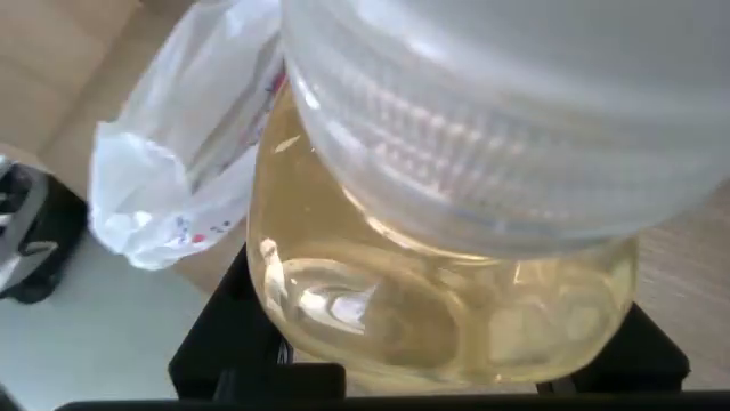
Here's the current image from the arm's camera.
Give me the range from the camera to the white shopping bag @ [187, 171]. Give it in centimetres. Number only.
39.0
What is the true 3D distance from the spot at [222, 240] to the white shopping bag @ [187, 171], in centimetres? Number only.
8.9
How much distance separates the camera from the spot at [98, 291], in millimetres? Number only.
1486
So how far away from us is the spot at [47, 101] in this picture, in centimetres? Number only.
63.0
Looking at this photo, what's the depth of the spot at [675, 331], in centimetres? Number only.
25.9
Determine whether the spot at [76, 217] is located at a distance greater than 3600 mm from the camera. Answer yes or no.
no
